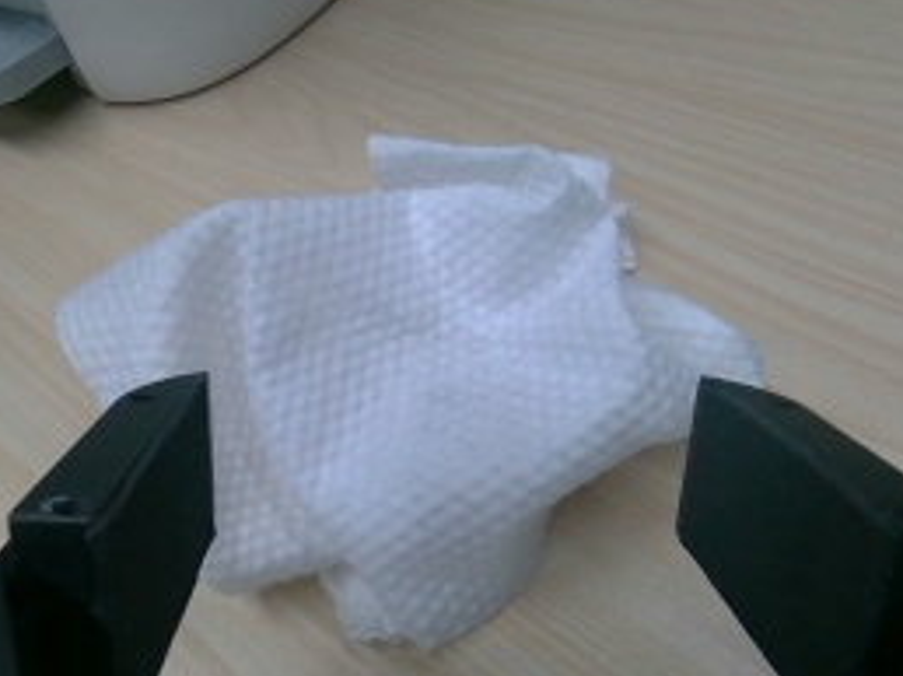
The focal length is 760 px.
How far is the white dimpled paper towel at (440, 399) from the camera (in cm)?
14.9
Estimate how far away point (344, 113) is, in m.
0.258
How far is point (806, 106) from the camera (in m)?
0.233
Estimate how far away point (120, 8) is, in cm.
24.2
